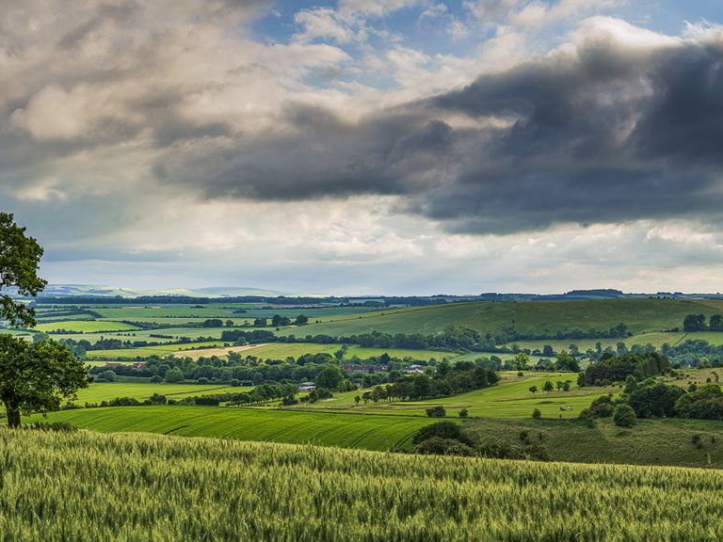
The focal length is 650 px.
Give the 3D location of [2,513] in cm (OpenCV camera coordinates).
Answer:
(-333, 225, 567)

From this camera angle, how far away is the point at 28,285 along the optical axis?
2563 centimetres

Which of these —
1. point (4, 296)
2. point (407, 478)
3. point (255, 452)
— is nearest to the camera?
point (407, 478)

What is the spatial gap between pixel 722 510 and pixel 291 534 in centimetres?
664

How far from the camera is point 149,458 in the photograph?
1091 cm

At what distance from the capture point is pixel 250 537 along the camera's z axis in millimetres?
5450

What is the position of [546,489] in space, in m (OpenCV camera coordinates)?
(2.72, 3.27, 9.87)

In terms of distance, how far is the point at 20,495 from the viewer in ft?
22.2

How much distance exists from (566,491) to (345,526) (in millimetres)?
4727

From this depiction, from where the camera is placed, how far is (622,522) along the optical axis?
23.4ft

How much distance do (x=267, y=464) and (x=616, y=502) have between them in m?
5.73

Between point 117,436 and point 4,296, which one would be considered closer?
point 117,436

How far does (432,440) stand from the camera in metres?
76.3

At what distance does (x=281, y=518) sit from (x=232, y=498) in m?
1.27

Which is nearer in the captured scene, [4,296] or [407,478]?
[407,478]

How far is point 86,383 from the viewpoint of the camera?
27280mm

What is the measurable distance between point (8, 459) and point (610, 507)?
28.9ft

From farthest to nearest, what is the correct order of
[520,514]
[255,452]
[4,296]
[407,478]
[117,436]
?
1. [4,296]
2. [117,436]
3. [255,452]
4. [407,478]
5. [520,514]

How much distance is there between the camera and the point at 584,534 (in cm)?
661

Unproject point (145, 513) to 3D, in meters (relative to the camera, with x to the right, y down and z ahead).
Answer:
(-2.11, 2.37, 6.10)

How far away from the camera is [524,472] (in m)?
12.3

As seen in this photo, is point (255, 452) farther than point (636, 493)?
Yes

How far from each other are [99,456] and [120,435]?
562cm
